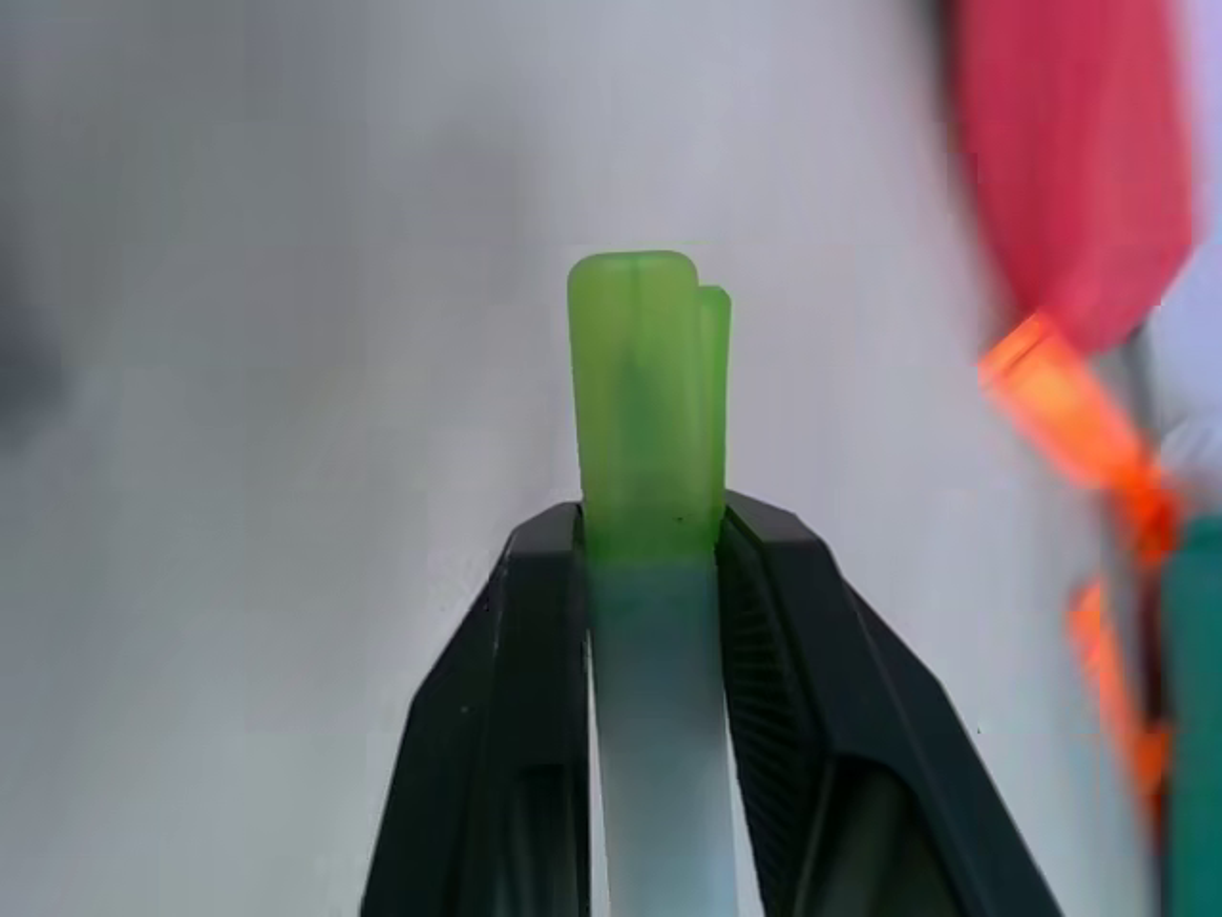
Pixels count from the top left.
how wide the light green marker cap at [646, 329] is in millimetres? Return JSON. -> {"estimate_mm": 17}
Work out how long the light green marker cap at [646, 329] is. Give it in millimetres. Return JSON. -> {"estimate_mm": 34}
